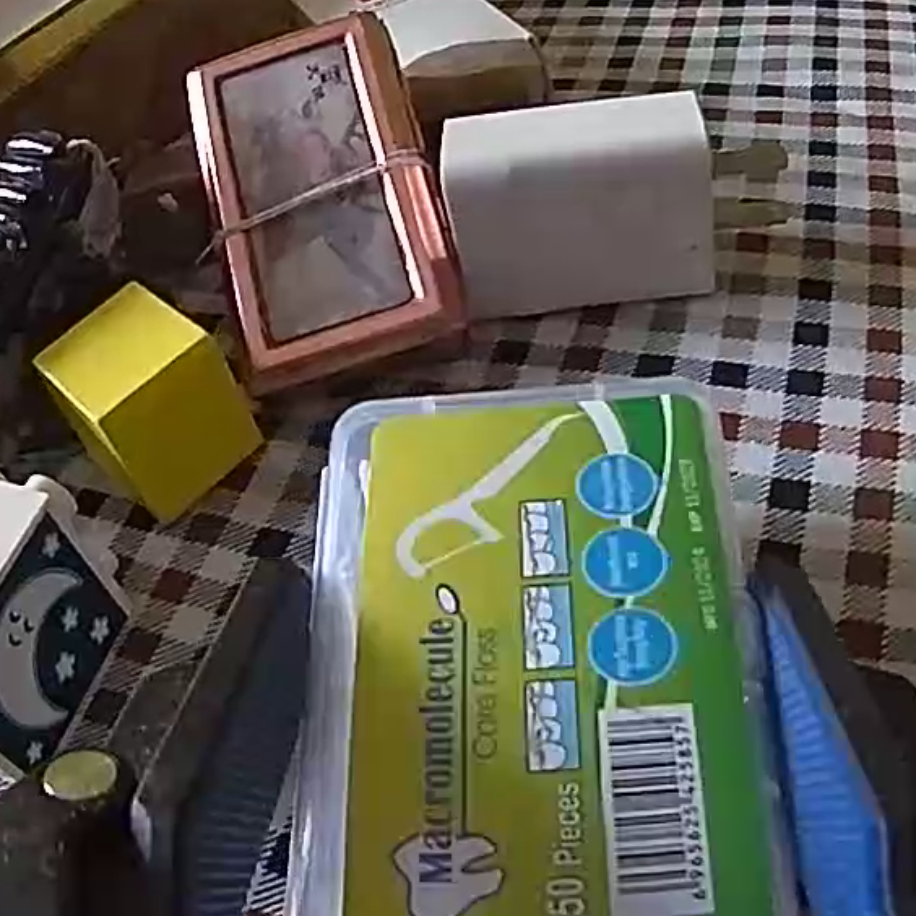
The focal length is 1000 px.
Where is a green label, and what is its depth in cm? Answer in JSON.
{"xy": [551, 756], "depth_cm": 9.5}
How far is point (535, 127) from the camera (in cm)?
17.2
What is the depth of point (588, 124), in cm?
17.1
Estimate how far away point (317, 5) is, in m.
0.259
